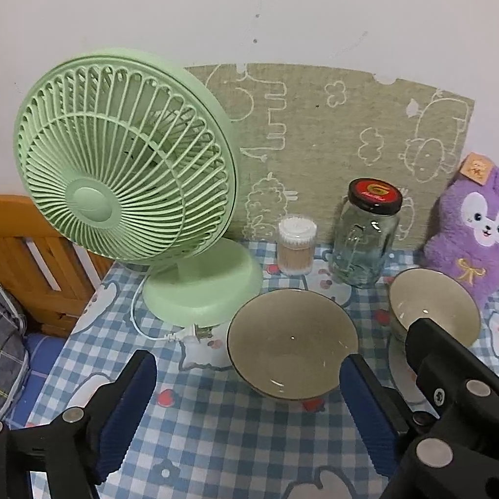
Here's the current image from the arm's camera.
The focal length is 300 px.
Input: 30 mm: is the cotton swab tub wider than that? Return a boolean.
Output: True
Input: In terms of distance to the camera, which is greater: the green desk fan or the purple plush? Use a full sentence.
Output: Comparing how far the green desk fan and the purple plush are from the camera, the farther is the purple plush.
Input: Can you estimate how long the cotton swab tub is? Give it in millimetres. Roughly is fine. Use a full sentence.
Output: The maximum extent of the cotton swab tub is roughly 84 mm.
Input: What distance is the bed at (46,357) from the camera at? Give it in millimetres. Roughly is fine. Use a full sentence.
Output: The bed sits 661 mm from the camera.
